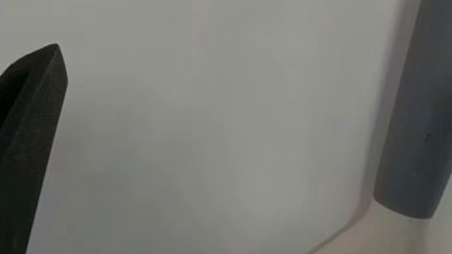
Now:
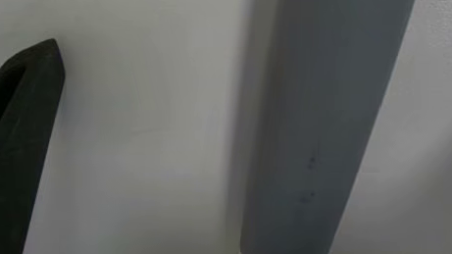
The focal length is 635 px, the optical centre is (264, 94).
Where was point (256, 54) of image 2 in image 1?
[395, 63]
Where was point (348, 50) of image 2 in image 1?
out of view
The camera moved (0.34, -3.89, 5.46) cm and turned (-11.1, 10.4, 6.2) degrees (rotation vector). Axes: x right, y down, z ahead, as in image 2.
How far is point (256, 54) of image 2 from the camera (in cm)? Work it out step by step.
In image 1: (395, 63)
Lens distortion: small
With the camera's turn undone = (395, 63) rotated by (11.1, -10.4, -6.2) degrees = (269, -69)
Parallax in y = -69 - 54 = -123 px
Pixels from centre = -69 - 94 = -163 px
Depth = (focal length * move down - pixels from centre * move ahead) / parallax = (635 * (-3.89) - (-163) * 5.46) / (-123) = (-2470.15 - (-889.98)) / (-123) = -1580.17 / (-123) = 12.8 cm
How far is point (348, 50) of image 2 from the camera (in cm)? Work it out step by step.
In image 1: out of view, so can't triangulate
Depth ~ 10.6 cm
